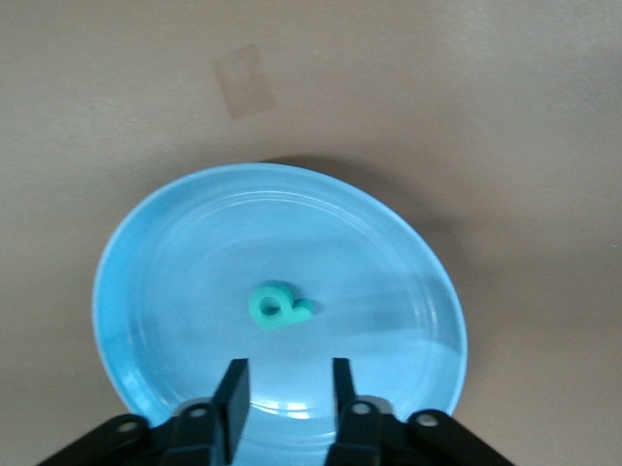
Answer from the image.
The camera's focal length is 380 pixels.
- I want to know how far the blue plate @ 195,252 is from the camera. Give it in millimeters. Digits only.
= 198
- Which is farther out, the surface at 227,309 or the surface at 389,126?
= surface at 227,309
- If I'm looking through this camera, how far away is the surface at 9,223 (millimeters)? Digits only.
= 220
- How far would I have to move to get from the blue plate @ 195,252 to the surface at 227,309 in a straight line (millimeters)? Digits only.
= 37
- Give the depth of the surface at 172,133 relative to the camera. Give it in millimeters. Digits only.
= 189
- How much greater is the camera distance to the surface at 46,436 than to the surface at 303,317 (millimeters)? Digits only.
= 68
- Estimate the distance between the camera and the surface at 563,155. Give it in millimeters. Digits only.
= 168
